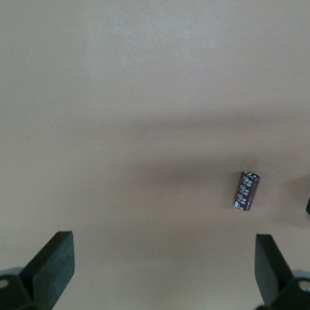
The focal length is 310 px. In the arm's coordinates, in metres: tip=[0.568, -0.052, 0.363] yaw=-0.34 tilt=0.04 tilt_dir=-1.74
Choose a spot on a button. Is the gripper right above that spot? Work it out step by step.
Button: pixel (247, 190)
Going straight down, the gripper lands at: (177, 130)
Error right in the picture ≈ 0.116 m
Error up in the picture ≈ -0.101 m
Picture right, in the arm's axes = (cos(yaw), sin(yaw)) = (cos(-0.34), sin(-0.34)) = (0.943, -0.333)
Picture up, in the arm's axes = (-sin(yaw), cos(yaw)) = (0.333, 0.943)
Move = error right × picture right + error up × picture up = 0.116 × (0.943, -0.333) + (-0.101) × (0.333, 0.943) = (0.076, -0.134) m
New position = tip + move = (0.568, -0.052) + (0.076, -0.134) = (0.644, -0.186) m
Distance to move = √(0.076² + (-0.134)²) = 0.154 m
Lined up (within 0.02 m)? 0.154 ≥ 0.02, so no
